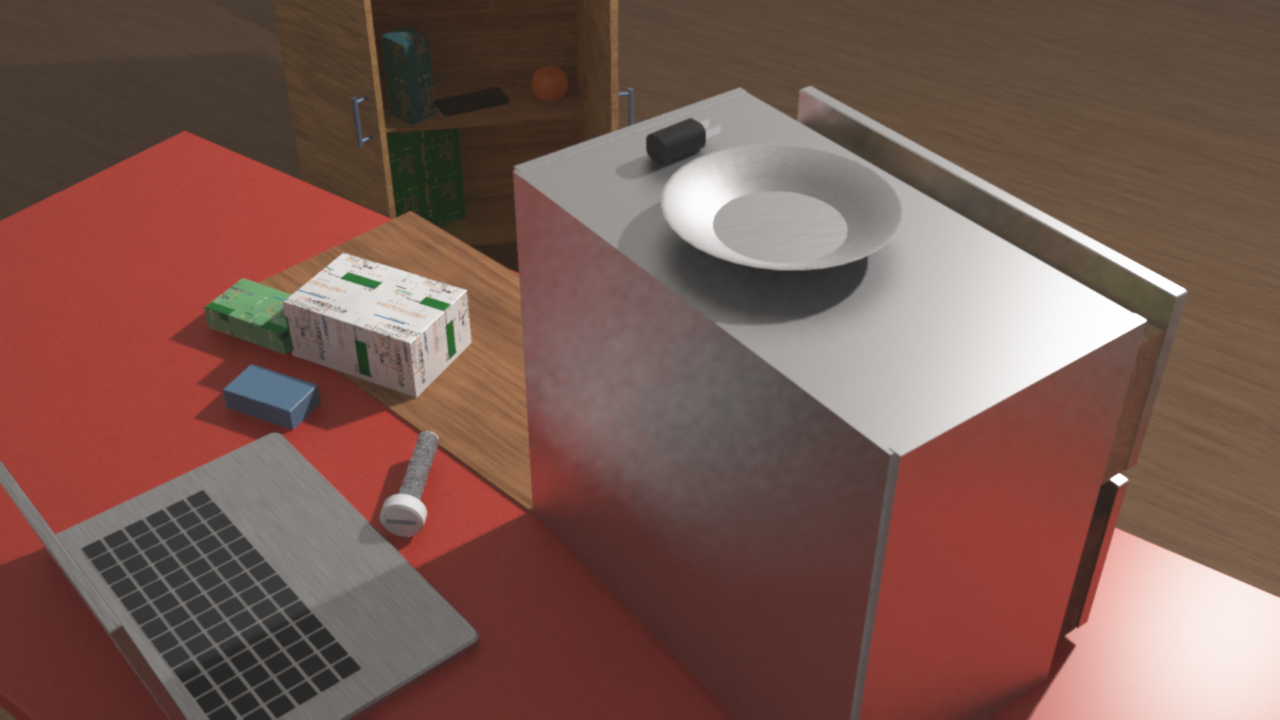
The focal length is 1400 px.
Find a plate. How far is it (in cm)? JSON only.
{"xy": [782, 206], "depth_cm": 97.3}
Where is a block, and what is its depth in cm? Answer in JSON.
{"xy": [272, 396], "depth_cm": 132.0}
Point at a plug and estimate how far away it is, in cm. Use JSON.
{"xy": [679, 139], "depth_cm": 102.1}
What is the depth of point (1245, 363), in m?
2.902
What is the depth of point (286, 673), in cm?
107.0
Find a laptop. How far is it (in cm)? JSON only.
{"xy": [255, 592], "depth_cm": 113.6}
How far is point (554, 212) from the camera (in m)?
0.990
